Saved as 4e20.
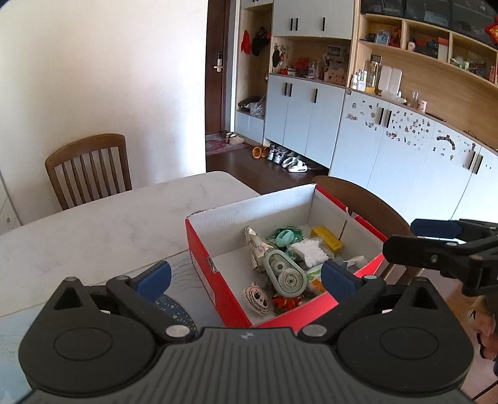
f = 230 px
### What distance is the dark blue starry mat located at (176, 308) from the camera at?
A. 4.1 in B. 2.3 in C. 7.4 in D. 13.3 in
D

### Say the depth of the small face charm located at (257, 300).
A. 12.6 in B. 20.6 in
A

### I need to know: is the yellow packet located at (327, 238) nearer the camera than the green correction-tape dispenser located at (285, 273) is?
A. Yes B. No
B

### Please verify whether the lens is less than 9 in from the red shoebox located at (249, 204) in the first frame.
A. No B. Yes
A

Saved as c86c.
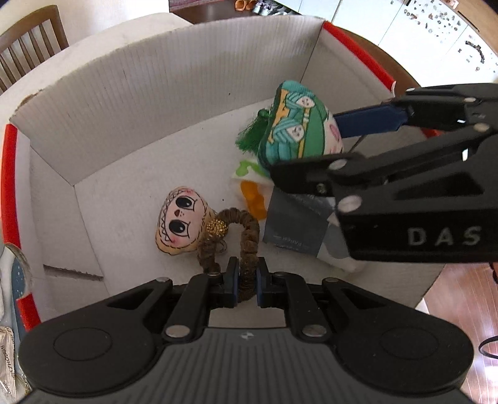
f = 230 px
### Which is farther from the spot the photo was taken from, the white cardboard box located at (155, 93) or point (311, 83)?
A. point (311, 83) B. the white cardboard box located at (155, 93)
A

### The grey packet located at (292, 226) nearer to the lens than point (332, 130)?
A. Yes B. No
B

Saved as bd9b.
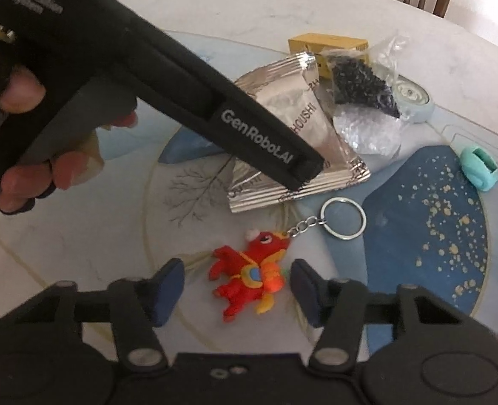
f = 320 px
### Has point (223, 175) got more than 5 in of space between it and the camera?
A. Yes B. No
A

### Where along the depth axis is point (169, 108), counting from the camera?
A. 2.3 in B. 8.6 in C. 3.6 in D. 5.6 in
C

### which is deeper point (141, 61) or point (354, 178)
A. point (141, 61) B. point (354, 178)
B

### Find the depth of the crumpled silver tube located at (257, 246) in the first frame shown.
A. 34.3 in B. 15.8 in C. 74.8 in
B

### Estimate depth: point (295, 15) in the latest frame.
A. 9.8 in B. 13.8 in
B

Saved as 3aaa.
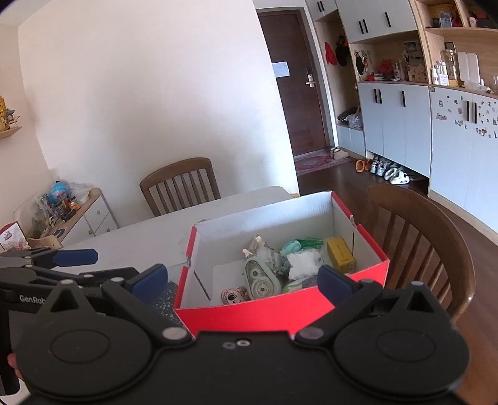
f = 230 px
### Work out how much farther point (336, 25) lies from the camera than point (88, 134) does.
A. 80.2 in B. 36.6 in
B

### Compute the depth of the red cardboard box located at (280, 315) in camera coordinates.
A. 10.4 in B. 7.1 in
A

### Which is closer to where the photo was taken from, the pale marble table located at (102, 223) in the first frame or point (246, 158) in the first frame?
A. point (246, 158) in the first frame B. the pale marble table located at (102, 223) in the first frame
B

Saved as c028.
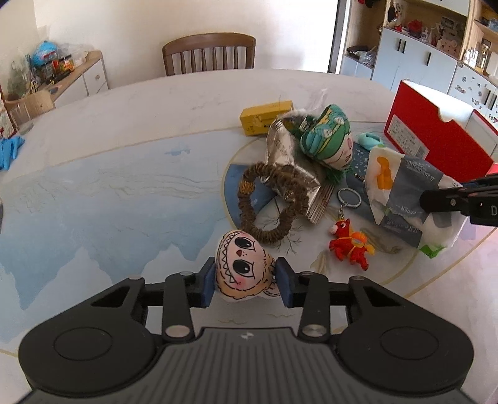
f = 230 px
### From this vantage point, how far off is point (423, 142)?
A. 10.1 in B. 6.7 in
A

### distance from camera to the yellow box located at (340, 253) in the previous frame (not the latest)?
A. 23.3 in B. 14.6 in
B

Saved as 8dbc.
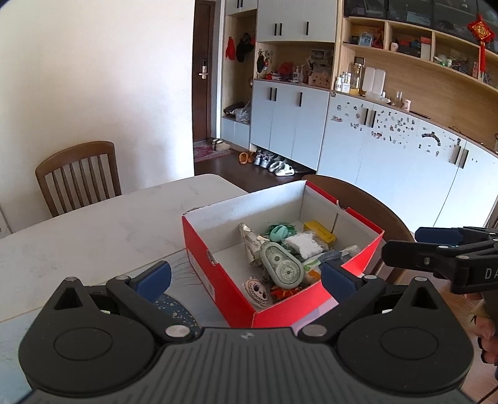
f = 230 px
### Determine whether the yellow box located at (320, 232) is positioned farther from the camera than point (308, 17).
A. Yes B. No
B

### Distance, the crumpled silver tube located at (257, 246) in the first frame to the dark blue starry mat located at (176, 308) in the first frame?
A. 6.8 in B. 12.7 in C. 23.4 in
A

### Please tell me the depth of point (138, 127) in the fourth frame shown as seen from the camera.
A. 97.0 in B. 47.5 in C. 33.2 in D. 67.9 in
B

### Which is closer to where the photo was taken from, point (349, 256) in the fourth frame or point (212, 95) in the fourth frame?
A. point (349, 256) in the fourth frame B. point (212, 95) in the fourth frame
A

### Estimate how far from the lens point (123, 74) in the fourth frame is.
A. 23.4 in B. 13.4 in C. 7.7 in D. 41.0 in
D

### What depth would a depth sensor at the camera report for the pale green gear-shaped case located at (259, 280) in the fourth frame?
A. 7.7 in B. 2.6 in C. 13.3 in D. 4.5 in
C

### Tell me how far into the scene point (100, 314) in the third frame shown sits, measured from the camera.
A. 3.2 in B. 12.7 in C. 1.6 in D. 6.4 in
A

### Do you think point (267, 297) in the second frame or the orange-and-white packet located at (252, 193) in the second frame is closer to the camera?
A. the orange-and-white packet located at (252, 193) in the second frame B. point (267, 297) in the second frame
B

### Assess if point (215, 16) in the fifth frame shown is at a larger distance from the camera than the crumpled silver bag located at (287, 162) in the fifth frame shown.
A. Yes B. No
A

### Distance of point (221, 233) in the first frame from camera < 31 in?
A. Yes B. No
A

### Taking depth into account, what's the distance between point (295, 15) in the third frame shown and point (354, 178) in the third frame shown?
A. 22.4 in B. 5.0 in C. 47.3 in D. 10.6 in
D

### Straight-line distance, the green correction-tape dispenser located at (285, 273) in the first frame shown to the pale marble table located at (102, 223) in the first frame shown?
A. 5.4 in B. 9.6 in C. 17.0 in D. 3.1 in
C

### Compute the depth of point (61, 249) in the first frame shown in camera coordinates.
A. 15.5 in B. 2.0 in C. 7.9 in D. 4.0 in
A

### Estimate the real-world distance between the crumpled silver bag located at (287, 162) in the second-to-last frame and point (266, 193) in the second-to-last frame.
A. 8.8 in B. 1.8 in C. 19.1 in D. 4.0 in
B

